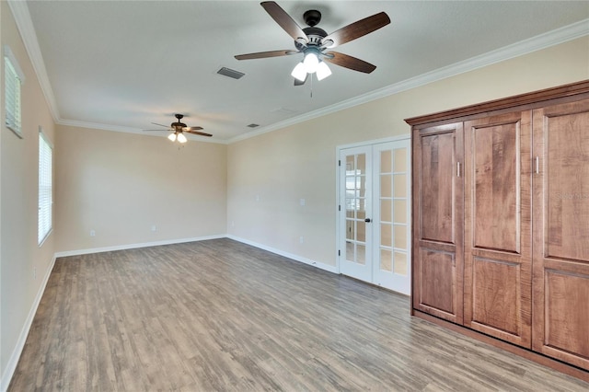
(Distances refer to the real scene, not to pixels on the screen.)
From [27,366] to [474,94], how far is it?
483 cm

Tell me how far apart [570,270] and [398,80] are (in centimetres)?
260

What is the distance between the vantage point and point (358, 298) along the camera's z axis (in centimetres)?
353

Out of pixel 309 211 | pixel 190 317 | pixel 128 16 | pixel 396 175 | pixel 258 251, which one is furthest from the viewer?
pixel 258 251

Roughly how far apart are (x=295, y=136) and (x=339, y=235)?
2139 mm

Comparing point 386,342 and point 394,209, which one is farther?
point 394,209

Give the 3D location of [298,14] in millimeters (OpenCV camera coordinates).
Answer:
(34, -1479, 2229)

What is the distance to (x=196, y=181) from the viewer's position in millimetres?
7270

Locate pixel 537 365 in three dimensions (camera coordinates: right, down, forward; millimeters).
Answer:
(1931, 1347, 2172)

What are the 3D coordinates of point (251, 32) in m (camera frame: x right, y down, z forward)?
(-0.38, -1.47, 2.46)

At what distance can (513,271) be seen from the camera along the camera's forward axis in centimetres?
233

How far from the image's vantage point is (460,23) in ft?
7.61

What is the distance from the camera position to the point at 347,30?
1.93m

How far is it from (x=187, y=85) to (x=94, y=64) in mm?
1005

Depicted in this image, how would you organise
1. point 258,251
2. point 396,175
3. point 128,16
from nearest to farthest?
point 128,16, point 396,175, point 258,251

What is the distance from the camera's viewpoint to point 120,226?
20.3ft

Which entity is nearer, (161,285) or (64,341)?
(64,341)

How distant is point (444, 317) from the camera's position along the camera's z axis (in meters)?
2.76

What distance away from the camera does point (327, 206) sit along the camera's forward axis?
4742mm

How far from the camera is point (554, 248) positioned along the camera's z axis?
214 centimetres

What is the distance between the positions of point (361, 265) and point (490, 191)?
2.18 meters

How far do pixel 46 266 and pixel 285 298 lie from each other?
376 cm
